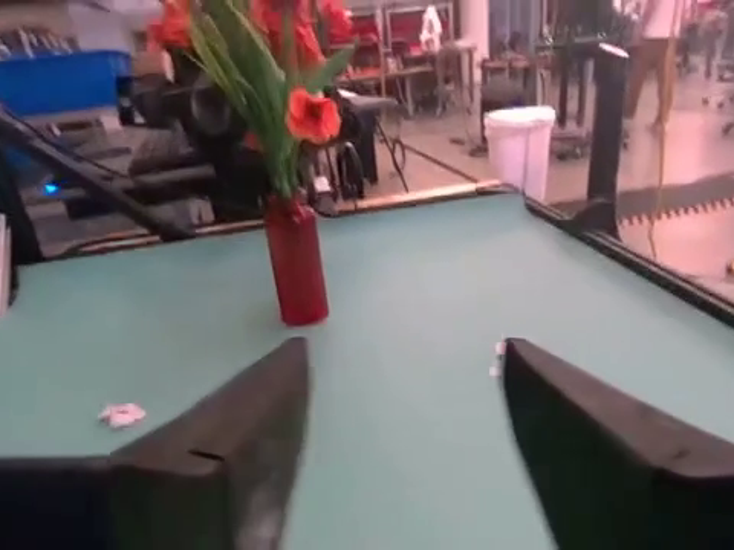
[request] what is distance of the red vase located at 295,260 to the camera
In centimetres, please. Reply in plain English.
[reply] In camera coordinates, the red vase located at 295,260 has a depth of 48.2 centimetres.
[request] Report the point-to-point distance between the red vase located at 295,260 and pixel 136,78. In centimetres, please. Reply in plain English.
[reply] distance from the red vase located at 295,260 to pixel 136,78 is roughly 28.4 centimetres
[request] Camera distance of pixel 136,78? In centimetres, please. Reply in plain English.
[reply] Pixel 136,78 has a depth from the camera of 54.5 centimetres.
[request] From where this photo was taken, how far away is pixel 323,332? In centimetres, please. Reply in plain English.
[reply] Pixel 323,332 has a depth from the camera of 49.1 centimetres.
[request] What distance separates pixel 80,431 from the camera? In centimetres, please. Reply in plain English.
[reply] The camera sees pixel 80,431 at a depth of 38.7 centimetres.
[request] What distance separates pixel 126,179 from the camera? In centimetres, please. Reply in plain English.
[reply] From the lens, pixel 126,179 is about 101.1 centimetres away.
[request] Tell me the distance between the camera and pixel 367,512. In centimetres, please. Reply in plain English.
[reply] Pixel 367,512 lies at roughly 29.6 centimetres from the camera.
[request] Check the photo: how much farther is pixel 90,90 than pixel 164,200? In centimetres, please. Reply in plain English.
[reply] The depth of pixel 90,90 minus the depth of pixel 164,200 comes out to 104.0 centimetres.
